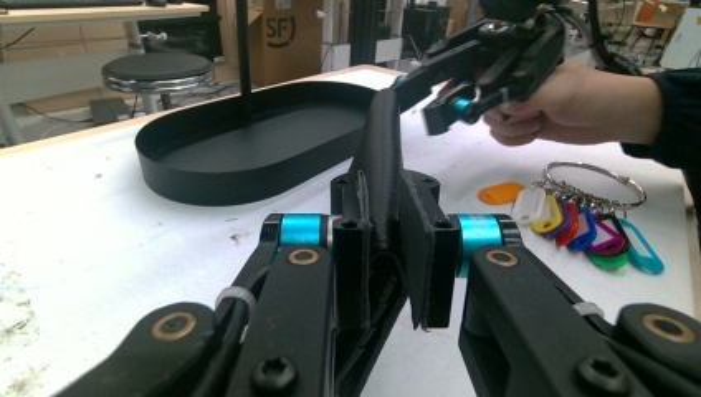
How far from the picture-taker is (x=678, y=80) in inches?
11.40

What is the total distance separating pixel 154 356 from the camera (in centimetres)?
5.0

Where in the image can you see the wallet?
(381, 156)

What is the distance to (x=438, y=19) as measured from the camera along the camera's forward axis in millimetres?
3472

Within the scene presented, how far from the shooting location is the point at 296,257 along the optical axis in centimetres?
7.3

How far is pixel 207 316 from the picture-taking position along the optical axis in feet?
0.190

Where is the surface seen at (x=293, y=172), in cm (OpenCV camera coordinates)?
(-4.8, -2.2, 30.1)

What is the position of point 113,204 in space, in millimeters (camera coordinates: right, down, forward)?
(-183, 4, 275)

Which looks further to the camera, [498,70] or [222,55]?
[222,55]

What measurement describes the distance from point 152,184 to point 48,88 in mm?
1726

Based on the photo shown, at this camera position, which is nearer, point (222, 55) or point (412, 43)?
point (222, 55)

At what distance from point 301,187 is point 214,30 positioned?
2776 mm

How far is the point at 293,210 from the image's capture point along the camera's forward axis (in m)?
0.282

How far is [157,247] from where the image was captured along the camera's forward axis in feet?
0.779

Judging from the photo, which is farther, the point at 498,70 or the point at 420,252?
the point at 498,70

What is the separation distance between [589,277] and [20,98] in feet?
6.551

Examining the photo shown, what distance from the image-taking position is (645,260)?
245mm

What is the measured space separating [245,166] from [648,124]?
1.158 ft
